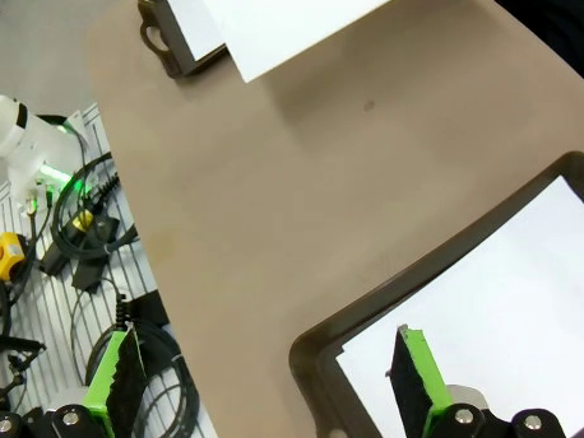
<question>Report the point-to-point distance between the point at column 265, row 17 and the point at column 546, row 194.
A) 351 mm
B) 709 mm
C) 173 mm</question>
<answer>A</answer>
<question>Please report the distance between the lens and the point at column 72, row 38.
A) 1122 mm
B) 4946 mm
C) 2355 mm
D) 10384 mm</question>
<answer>C</answer>
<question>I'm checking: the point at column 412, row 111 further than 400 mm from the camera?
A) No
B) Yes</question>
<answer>B</answer>
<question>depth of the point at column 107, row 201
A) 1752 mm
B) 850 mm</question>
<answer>B</answer>
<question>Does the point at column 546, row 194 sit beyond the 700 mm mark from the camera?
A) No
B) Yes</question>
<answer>A</answer>
